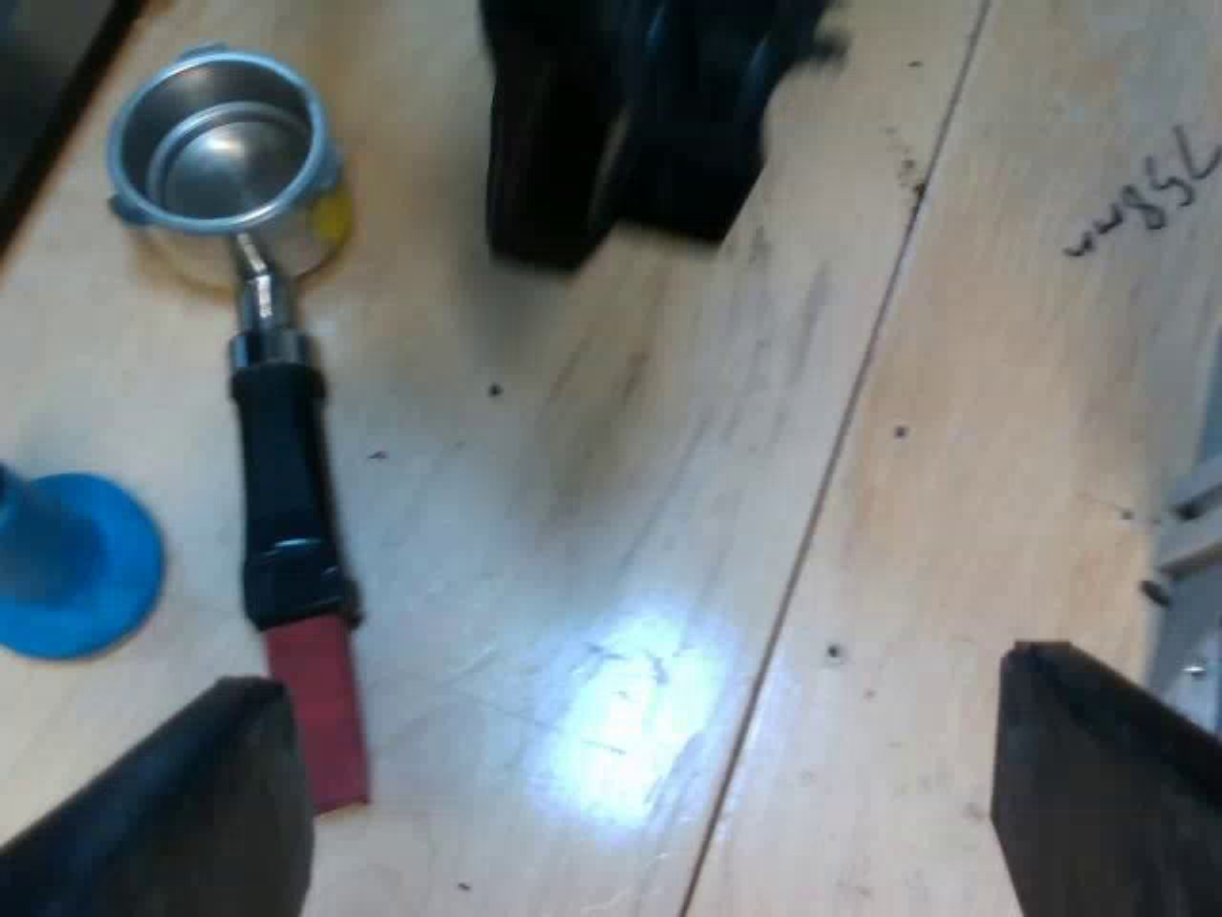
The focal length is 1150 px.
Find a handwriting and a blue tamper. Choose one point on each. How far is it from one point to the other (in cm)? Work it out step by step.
Handwriting: at (1146, 191), depth ≈ 37.4 cm
Blue tamper: at (77, 564), depth ≈ 29.0 cm
Gap in the image plane ≈ 32.4 cm
Depth gap = 37.4 - 29.0 = 8.4 cm
Distance = sqrt(gap in the image plane^2 + depth gap^2) = sqrt(32.4^2 + 8.4^2) = 33.5 cm
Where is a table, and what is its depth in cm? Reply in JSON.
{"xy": [631, 574], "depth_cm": 32.8}
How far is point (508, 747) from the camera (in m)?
0.31
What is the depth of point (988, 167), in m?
0.37
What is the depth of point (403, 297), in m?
0.35
